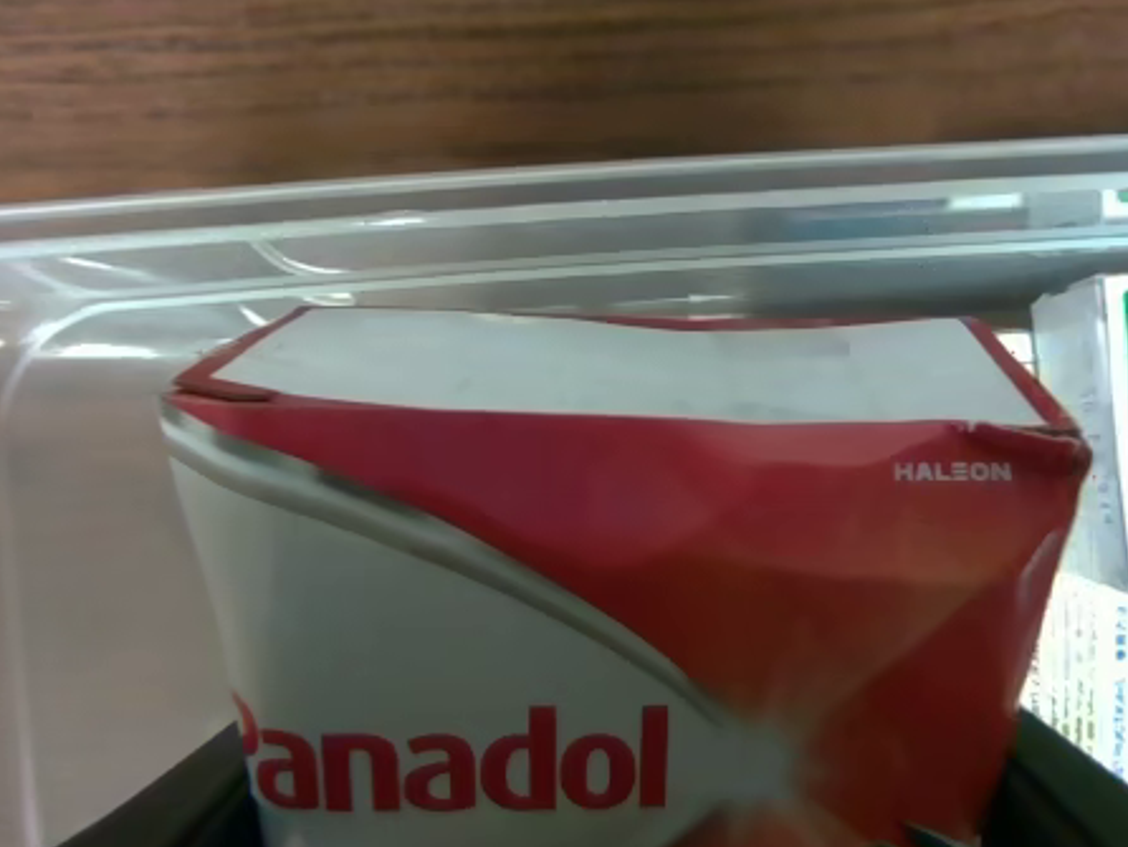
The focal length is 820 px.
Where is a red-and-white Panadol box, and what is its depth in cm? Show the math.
Position in the image: (633, 560)
Endpoints: (208, 584), (1050, 584)
Size in the image = 1050 - 208 = 842 px
Physical size ≈ 6.3 cm
Distance = focal length · physical size / size in the image = 820 · 6.3 / 842 = 6.1 cm
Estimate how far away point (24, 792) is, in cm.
18.5
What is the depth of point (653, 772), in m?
0.06
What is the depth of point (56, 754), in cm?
18.4
